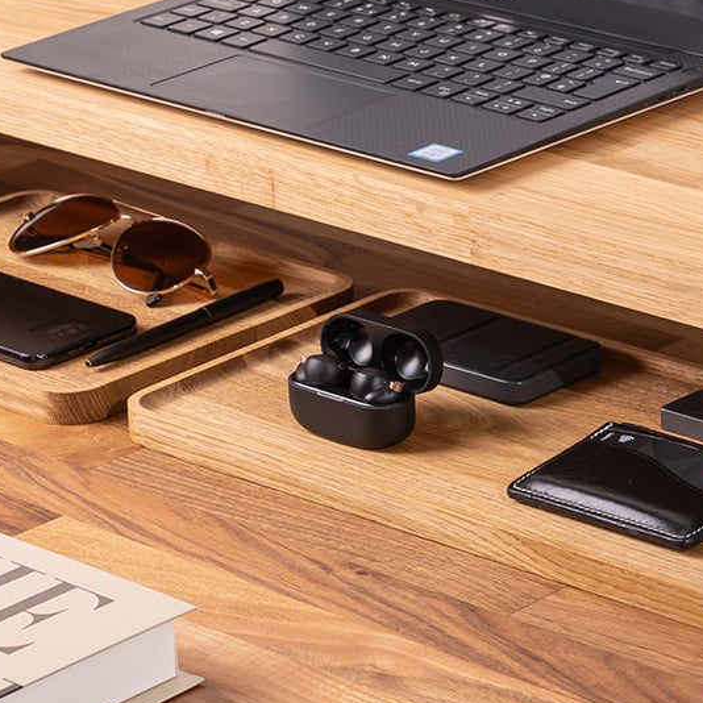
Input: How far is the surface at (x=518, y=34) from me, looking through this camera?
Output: 75.7 inches
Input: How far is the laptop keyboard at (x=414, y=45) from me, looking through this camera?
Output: 75.6 inches
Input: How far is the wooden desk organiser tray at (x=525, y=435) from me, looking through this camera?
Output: 70.0 inches
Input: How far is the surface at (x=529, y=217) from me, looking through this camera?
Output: 68.2 inches
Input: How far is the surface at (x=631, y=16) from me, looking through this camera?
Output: 74.7 inches
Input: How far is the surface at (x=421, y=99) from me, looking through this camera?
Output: 73.0 inches
